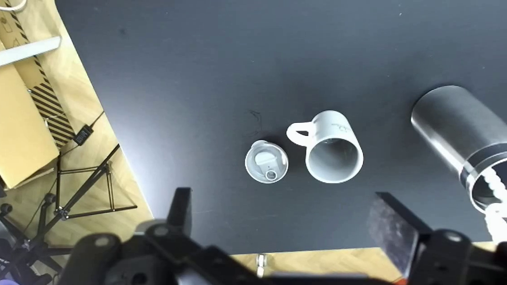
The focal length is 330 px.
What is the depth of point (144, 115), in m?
0.701
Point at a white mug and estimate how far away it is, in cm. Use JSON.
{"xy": [333, 161], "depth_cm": 58.3}
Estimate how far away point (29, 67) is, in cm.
145.8
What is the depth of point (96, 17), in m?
0.616
